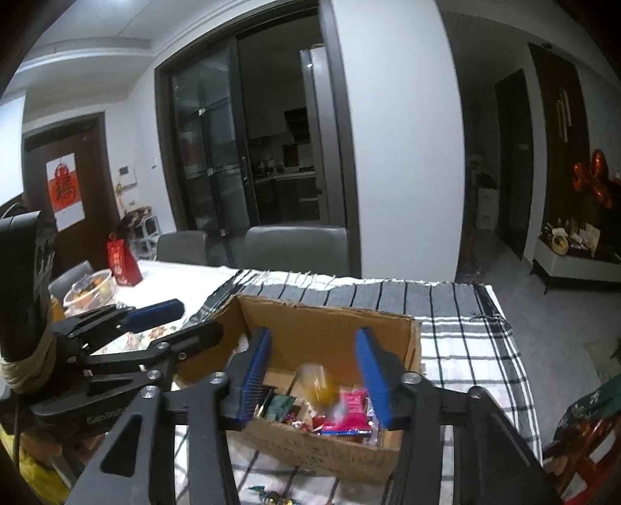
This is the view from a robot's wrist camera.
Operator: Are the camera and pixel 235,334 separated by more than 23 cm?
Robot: yes
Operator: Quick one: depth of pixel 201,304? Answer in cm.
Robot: 58.4 cm
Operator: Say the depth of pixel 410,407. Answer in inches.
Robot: 2.6 in
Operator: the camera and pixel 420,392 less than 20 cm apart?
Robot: yes
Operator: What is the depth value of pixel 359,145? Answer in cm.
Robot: 114.0 cm
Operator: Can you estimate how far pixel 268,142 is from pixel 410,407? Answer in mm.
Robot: 4146 mm
